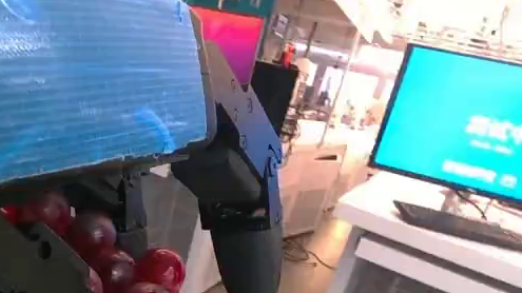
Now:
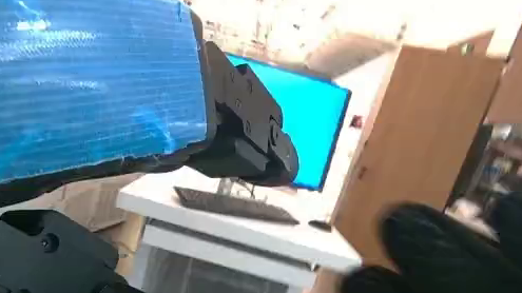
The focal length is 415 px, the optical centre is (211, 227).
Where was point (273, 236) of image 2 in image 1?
[516, 266]
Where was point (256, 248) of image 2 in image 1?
[490, 277]
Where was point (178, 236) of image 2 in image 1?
[397, 253]
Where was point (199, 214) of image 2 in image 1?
[425, 232]
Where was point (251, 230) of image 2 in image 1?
[487, 256]
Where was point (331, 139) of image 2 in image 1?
out of view
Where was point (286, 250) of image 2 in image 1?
out of view
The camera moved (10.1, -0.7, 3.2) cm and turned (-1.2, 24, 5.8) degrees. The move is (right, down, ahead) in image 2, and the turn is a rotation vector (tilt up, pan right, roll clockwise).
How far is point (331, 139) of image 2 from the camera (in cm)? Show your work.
Same point in image 1: out of view, so can't triangulate
Estimated depth ≈ 129.6 cm
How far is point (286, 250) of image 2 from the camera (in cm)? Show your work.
Same point in image 1: out of view, so can't triangulate
Estimated depth ≈ 116.9 cm
